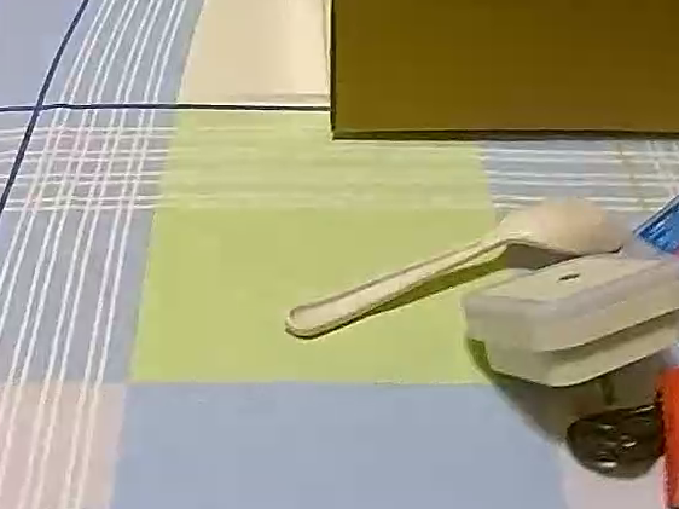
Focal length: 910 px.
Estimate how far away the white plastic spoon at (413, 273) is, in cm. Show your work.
True span: about 13.1 cm
Endpoints: (296, 307), (611, 217)
Apparent span = sqrt((611 - 296)^2 + (307 - 217)^2) = 328 px
Distance from the camera = focal length * true span / apparent span = 910 * 13.1 / 328 = 36.3 cm
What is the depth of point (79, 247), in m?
0.353
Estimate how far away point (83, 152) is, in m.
0.393
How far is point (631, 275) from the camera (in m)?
0.279
